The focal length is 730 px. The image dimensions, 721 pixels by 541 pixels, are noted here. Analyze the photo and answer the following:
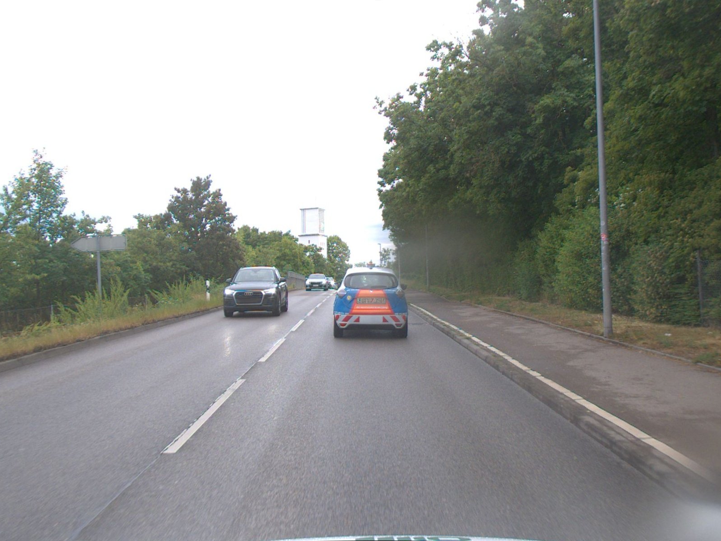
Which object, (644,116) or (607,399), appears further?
(644,116)

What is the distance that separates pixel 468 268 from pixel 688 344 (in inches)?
1176

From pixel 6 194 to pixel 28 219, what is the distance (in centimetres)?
173

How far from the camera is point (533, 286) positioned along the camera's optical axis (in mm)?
25835

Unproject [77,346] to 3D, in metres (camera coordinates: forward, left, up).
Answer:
(14.26, 5.49, -1.40)

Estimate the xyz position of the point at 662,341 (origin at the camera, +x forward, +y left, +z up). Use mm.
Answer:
(11921, -4987, -1119)

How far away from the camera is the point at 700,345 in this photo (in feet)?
36.2

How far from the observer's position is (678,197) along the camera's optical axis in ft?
51.4

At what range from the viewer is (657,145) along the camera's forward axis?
17.0 metres

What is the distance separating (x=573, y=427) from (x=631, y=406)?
92 centimetres

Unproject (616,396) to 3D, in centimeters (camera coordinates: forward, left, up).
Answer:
(800, -283, -133)

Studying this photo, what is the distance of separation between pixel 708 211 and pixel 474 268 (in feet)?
81.1

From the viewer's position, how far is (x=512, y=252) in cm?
3315

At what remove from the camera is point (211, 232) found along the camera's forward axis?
139ft

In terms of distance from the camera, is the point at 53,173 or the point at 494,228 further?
the point at 494,228

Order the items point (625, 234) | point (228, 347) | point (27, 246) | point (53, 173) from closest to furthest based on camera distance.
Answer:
point (228, 347) → point (625, 234) → point (27, 246) → point (53, 173)

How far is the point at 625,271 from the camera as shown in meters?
17.2

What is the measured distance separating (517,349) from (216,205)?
29.3 metres

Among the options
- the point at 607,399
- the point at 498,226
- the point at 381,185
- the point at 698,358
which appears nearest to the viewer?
the point at 607,399

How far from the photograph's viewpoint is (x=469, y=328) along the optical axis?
56.3 feet

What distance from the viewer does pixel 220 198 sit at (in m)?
40.6

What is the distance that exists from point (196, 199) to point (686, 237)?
3002 cm
